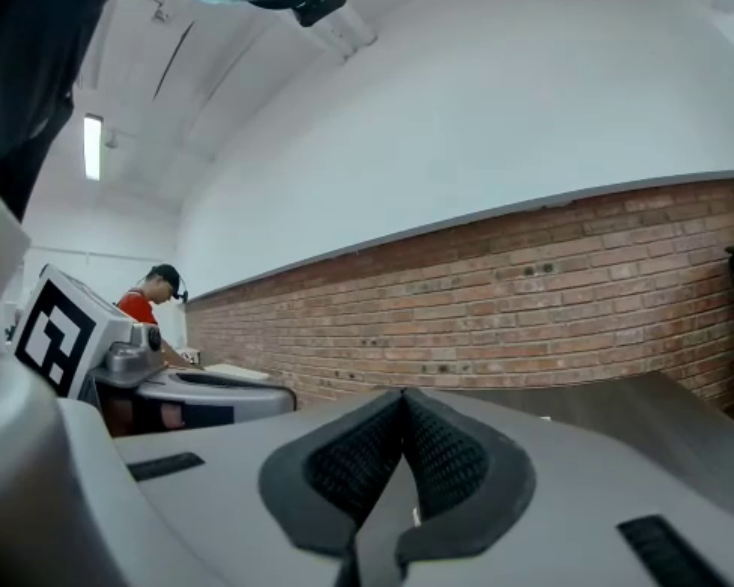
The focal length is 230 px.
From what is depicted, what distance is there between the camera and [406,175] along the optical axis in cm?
86.0

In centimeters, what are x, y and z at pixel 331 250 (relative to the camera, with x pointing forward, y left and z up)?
(110.9, 17.7, 20.9)

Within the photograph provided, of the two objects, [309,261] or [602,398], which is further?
[309,261]

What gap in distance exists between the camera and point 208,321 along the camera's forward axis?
2584 millimetres

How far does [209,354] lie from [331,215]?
2.574 meters

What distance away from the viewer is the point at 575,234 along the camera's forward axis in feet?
1.953

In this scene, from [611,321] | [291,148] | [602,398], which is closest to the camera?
[602,398]

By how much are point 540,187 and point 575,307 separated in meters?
0.450

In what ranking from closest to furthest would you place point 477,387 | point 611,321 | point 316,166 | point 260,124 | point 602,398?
point 602,398, point 611,321, point 477,387, point 316,166, point 260,124

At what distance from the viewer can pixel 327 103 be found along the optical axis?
3.893 feet

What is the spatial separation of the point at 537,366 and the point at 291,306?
1424 mm

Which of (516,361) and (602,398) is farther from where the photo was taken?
(516,361)

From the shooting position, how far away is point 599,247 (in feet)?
1.782

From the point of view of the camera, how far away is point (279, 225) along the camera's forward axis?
4.583 ft

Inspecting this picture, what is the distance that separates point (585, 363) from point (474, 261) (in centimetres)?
58.7

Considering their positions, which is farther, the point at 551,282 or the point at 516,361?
the point at 516,361

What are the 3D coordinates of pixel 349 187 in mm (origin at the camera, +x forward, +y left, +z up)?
(1045, 95, 515)

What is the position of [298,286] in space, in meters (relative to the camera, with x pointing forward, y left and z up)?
(1.474, 0.445, 0.041)

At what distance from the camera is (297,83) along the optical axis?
4.715 ft

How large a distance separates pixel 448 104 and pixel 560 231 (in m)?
0.701

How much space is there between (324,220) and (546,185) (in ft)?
3.293

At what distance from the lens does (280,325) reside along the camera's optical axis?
63.09 inches

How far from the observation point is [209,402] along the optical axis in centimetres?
12.0
